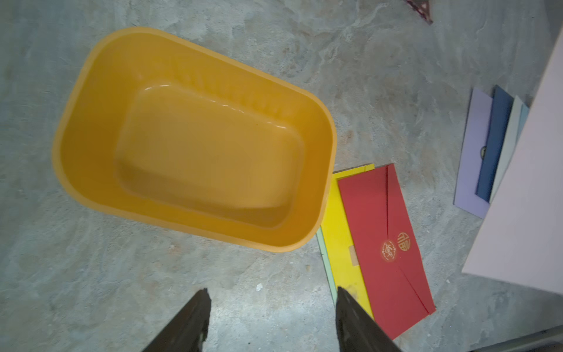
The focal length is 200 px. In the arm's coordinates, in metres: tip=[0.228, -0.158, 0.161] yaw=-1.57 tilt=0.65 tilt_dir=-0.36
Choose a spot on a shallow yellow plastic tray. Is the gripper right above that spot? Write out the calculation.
Shallow yellow plastic tray: at (192, 145)
Going straight down, the gripper lands at: (242, 244)
Error right in the picture ≈ -0.061 m
Error up in the picture ≈ 0.110 m
Picture right, in the arm's axes = (cos(yaw), sin(yaw)) = (cos(-1.57), sin(-1.57)) = (0.001, -1.000)
Picture up, in the arm's axes = (-sin(yaw), cos(yaw)) = (1.000, 0.001)
Move = error right × picture right + error up × picture up = -0.061 × (0.001, -1.000) + 0.110 × (1.000, 0.001) = (0.110, 0.061) m
Goal = tip + move = (0.228, -0.158) + (0.110, 0.061) = (0.338, -0.097) m
Length of the move = √(0.110² + 0.061²) = 0.126 m
Lined up (within 0.02 m)? 0.126 ≥ 0.02, so no
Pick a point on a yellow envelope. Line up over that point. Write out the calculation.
Yellow envelope: at (347, 273)
Going straight down, the gripper lands at: (242, 244)
Error right in the picture ≈ 0.143 m
Error up in the picture ≈ -0.041 m
Picture right, in the arm's axes = (cos(yaw), sin(yaw)) = (cos(-1.57), sin(-1.57)) = (0.001, -1.000)
Picture up, in the arm's axes = (-sin(yaw), cos(yaw)) = (1.000, 0.001)
Move = error right × picture right + error up × picture up = 0.143 × (0.001, -1.000) + (-0.041) × (1.000, 0.001) = (-0.041, -0.143) m
Goal = tip + move = (0.228, -0.158) + (-0.041, -0.143) = (0.187, -0.301) m
Length of the move = √((-0.041)² + (-0.143)²) = 0.149 m
Lined up before the move (within 0.02 m)? 0.149 ≥ 0.02, so no
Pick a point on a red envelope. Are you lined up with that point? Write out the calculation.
Red envelope: at (388, 252)
Going straight down, the gripper lands at: (242, 244)
Error right in the picture ≈ 0.212 m
Error up in the picture ≈ -0.019 m
Picture right, in the arm's axes = (cos(yaw), sin(yaw)) = (cos(-1.57), sin(-1.57)) = (0.001, -1.000)
Picture up, in the arm's axes = (-sin(yaw), cos(yaw)) = (1.000, 0.001)
Move = error right × picture right + error up × picture up = 0.212 × (0.001, -1.000) + (-0.019) × (1.000, 0.001) = (-0.019, -0.212) m
Goal = tip + move = (0.228, -0.158) + (-0.019, -0.212) = (0.209, -0.370) m
Length of the move = √((-0.019)² + (-0.212)²) = 0.213 m
Lined up (within 0.02 m)? 0.213 ≥ 0.02, so no
